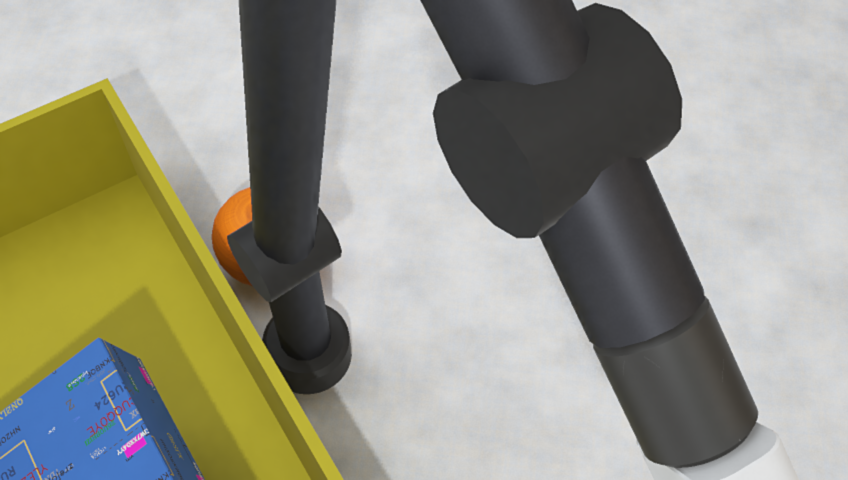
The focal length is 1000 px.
What's the distance from my viewpoint to pixel (x=787, y=265) in mm?
Answer: About 854 mm.
From where this photo was taken, how far away is pixel (x=78, y=289) in mm?
Answer: About 840 mm.
Between pixel (x=666, y=338) and pixel (x=599, y=231), how far is it in mm?
Answer: About 40 mm.
Pick the nearer of pixel (x=749, y=319) and pixel (x=599, y=231).
Answer: Pixel (x=599, y=231).
Pixel (x=647, y=455) is how far from the camera in mm?
Answer: About 329 mm.
What depth does the camera see pixel (x=211, y=311) at in mm?
Answer: About 828 mm.
Estimate depth: pixel (x=666, y=338). In mm, please.
Answer: About 306 mm.
